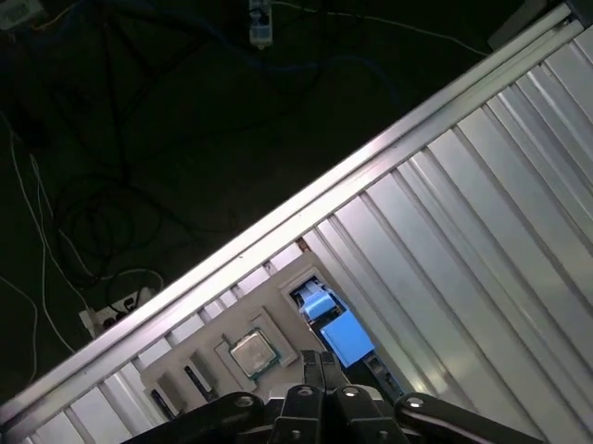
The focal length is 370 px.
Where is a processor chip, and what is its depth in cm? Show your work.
Position in the image: (254, 355)
Endpoints: (242, 338), (264, 369)
Size in pixels = √((264 − 242)² + (369 − 338)²) = 38 px
True size ≈ 3.5 cm
Distance from the camera = focal length × true size / size in pixels = 370 × 3.5 / 38 = 34.1 cm
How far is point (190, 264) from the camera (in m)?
1.178
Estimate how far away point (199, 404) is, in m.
0.343
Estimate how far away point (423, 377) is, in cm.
36.3
